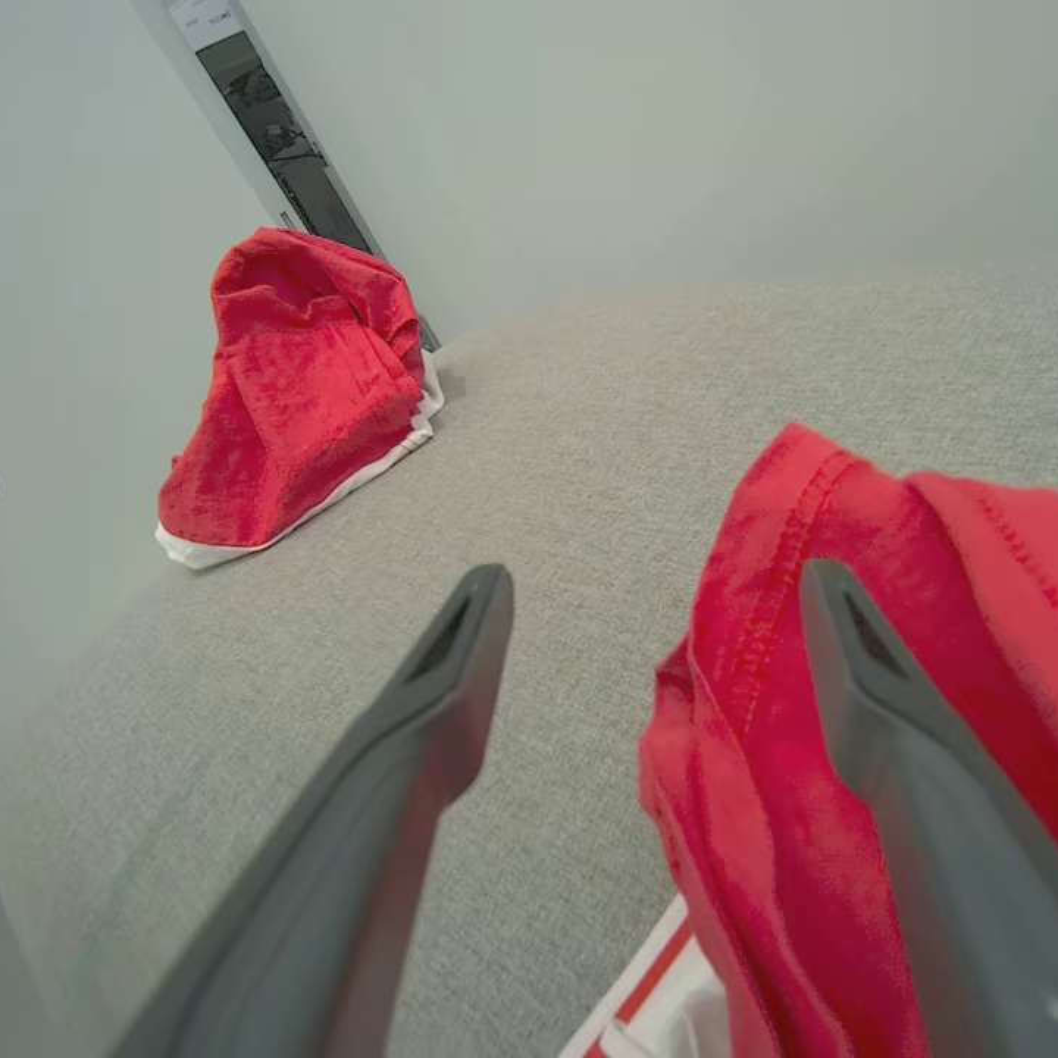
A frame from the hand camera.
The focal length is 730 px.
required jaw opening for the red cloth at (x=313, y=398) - 11.2 cm
